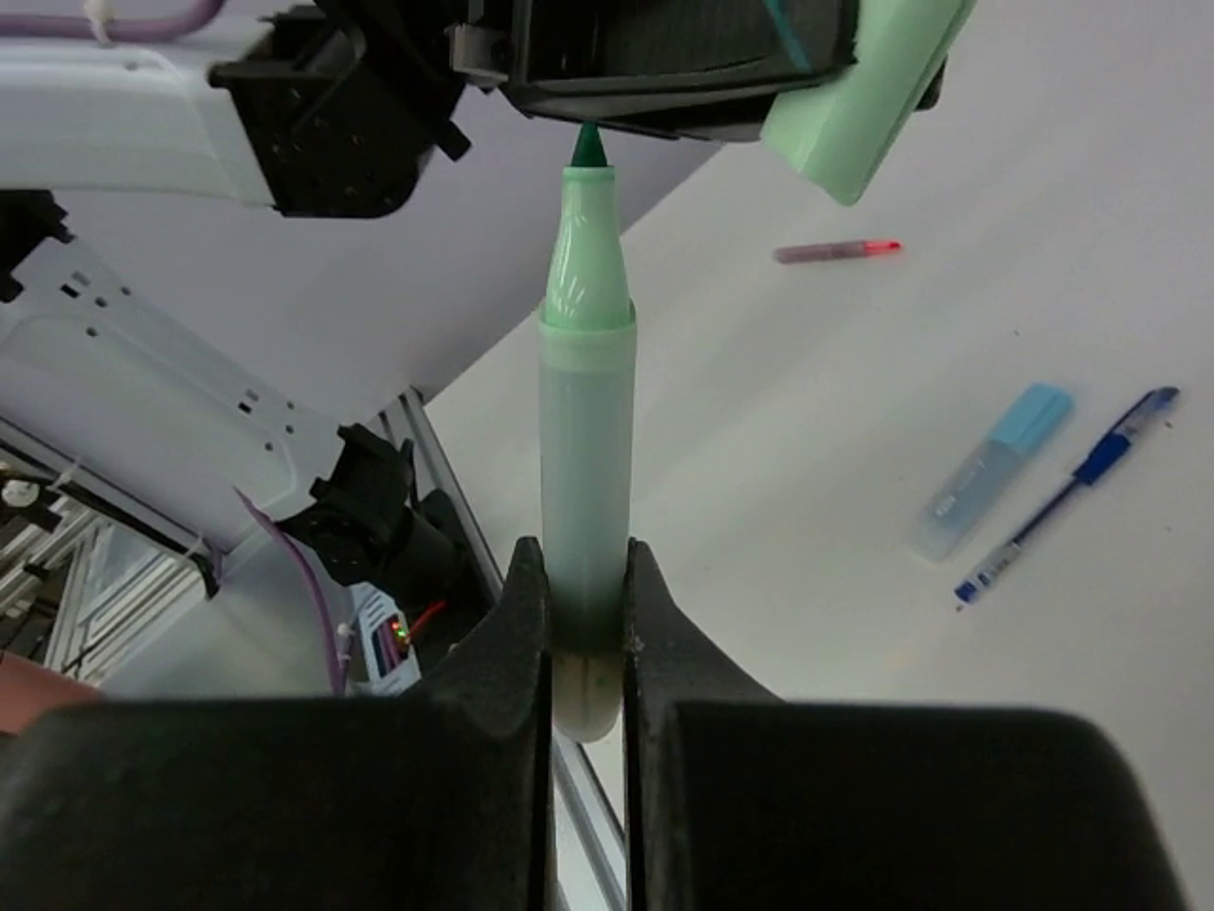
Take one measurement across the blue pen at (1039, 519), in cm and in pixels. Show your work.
Actual size ~ 15.0 cm
Edge pixels: (960, 599), (1172, 387)
Apparent size = sqrt((1172 - 960)**2 + (599 - 387)**2) = 300 px
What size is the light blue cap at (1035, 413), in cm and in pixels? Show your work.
Actual size ~ 4.2 cm
Edge pixels: (1009, 446), (1057, 387)
Apparent size = sqrt((1057 - 1009)**2 + (446 - 387)**2) = 76 px
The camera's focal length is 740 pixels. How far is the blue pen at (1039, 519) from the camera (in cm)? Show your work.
Depth = focal length * actual size / apparent size = 740 * 15.0 / 300 = 37.0 cm
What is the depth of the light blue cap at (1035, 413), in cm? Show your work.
Depth = focal length * actual size / apparent size = 740 * 4.2 / 76 = 40.9 cm
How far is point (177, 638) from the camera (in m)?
0.772
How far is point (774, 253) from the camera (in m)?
0.614
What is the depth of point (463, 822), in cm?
4.2
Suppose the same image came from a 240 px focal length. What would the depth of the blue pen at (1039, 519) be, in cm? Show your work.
Depth = focal length * actual size / apparent size = 240 * 15.0 / 300 = 12.0 cm
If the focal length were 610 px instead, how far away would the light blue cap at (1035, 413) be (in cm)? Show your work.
Depth = focal length * actual size / apparent size = 610 * 4.2 / 76 = 33.7 cm
